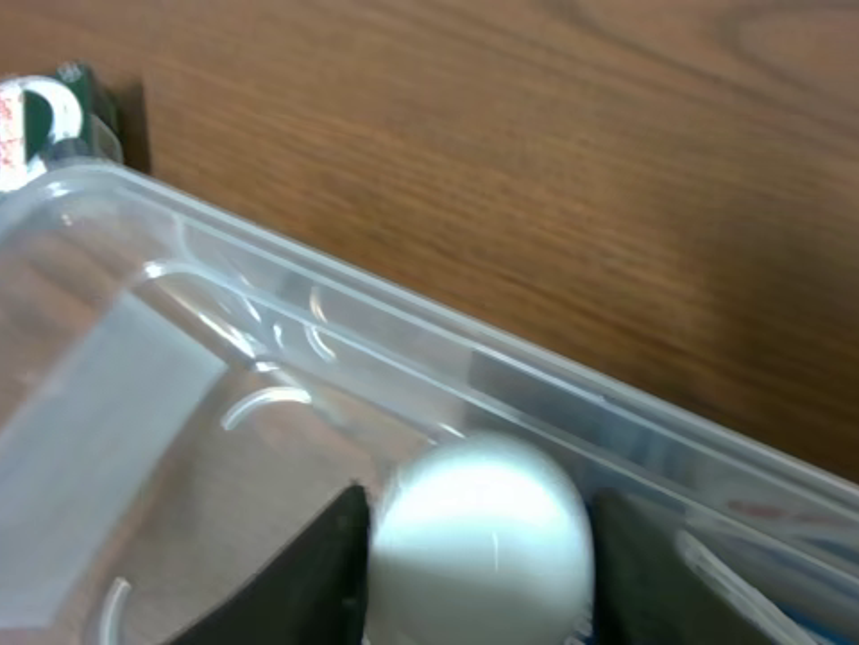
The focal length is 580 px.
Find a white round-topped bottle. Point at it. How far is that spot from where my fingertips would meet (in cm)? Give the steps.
Where the fingertips would meet: pixel (478, 533), depth ≈ 9.5 cm
White round-topped bottle: pixel (482, 536), depth ≈ 7.8 cm
Ahead = object depth − fingertip depth = 7.8 − 9.5 = -1.7 cm
Right of the fingertips ≈ 0.1 cm
Down from the fingertips ≈ -0.6 cm
Total distance = √(ahead² + right² + down²) = √((-1.7)² + 0.1² + (-0.6)²) = 1.8 cm
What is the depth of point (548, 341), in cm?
20.5
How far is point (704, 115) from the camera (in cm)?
24.0
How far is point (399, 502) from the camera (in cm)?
8.1
